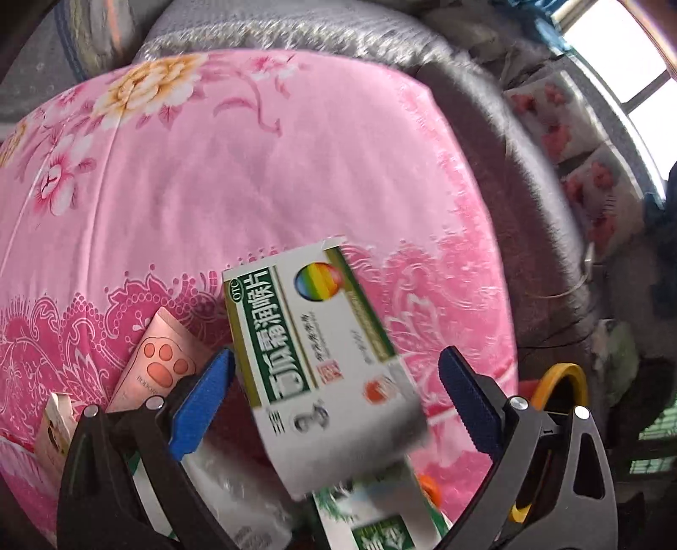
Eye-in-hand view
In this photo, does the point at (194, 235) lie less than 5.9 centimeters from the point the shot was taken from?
no
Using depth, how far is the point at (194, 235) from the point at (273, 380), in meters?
0.107 meters
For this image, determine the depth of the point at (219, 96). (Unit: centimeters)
17.6 centimeters
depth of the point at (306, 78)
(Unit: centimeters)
20.7 centimeters
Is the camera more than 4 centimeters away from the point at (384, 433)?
yes
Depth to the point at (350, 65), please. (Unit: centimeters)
23.4 centimeters
